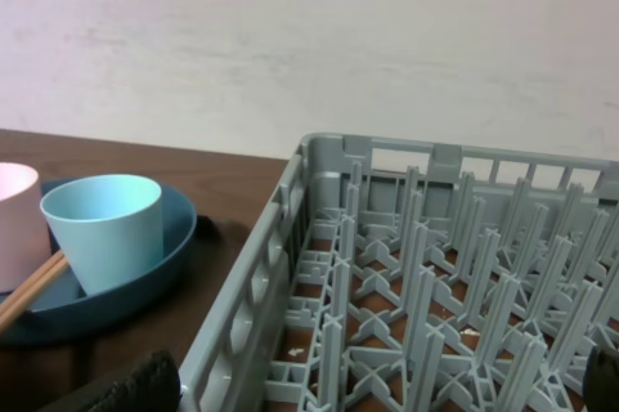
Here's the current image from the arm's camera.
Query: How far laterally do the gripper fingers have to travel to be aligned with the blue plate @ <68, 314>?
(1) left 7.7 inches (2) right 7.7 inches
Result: 1
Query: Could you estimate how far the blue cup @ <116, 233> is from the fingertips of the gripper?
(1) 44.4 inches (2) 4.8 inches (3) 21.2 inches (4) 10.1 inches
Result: 4
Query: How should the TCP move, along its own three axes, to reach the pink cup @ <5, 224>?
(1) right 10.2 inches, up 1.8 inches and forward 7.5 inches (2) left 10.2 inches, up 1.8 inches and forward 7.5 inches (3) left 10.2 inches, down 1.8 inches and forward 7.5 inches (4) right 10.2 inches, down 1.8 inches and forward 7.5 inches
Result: 3
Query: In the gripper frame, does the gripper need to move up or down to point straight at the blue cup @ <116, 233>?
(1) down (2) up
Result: 1
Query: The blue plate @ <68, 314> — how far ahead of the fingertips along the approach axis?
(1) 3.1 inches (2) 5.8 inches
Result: 2
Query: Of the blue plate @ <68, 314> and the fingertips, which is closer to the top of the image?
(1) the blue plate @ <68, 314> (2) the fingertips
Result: 1
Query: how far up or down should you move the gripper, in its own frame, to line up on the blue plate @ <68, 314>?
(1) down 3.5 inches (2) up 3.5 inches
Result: 1
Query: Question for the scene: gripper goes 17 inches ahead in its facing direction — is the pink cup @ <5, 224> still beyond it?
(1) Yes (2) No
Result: 2
